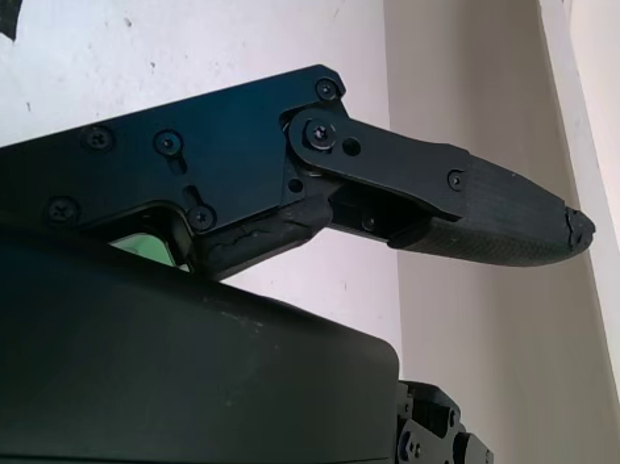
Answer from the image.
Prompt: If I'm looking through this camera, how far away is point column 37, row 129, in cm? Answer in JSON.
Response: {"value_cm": 23.7}

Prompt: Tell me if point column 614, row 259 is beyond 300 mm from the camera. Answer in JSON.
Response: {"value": true}

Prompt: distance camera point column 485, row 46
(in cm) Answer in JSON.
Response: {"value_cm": 78.8}

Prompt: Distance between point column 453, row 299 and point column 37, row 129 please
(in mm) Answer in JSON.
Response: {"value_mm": 535}

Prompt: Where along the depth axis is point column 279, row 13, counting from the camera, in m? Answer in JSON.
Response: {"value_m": 0.485}

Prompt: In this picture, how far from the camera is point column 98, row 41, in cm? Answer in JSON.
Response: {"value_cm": 27.5}

